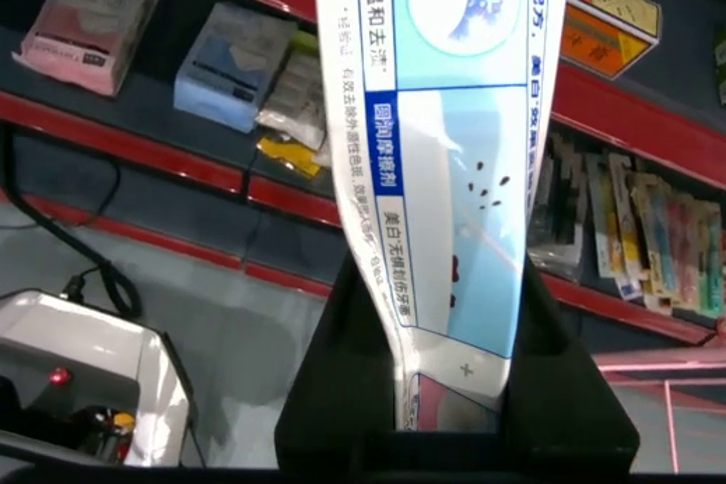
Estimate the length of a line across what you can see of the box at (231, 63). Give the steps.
Physical size ~ 12.2 cm
Endpoints: (193, 47), (271, 81)
Size in the image = sqrt((271 - 193)**2 + (81 - 47)**2) = 85 px
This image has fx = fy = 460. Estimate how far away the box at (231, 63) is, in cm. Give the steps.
Depth = focal length * physical size / size in the image = 460 * 12.2 / 85 = 66.0 cm
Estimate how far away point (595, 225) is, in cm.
81.4
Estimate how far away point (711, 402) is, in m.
1.222
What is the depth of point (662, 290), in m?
0.812
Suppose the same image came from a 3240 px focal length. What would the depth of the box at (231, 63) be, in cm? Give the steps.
Depth = focal length * physical size / size in the image = 3240 * 12.2 / 85 = 465.0 cm
